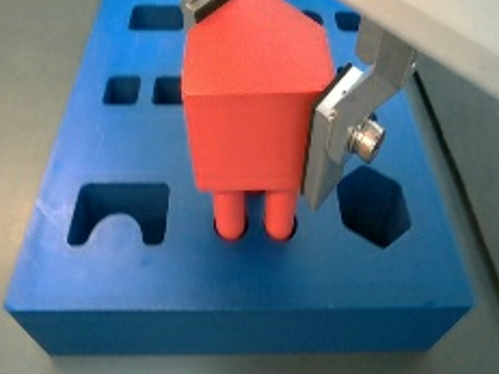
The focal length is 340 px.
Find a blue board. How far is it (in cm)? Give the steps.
Position in the image: (122, 251)
Endpoints: (55, 150), (466, 282)
Size in pixels = √((466 - 55)² + (282 - 150)²) = 432 px
Physical size ≈ 23.6 cm
Distance from the camera = focal length · physical size / size in pixels = 340 · 23.6 / 432 = 18.6 cm
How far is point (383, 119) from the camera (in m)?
0.225
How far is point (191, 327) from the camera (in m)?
0.173
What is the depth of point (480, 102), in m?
0.262
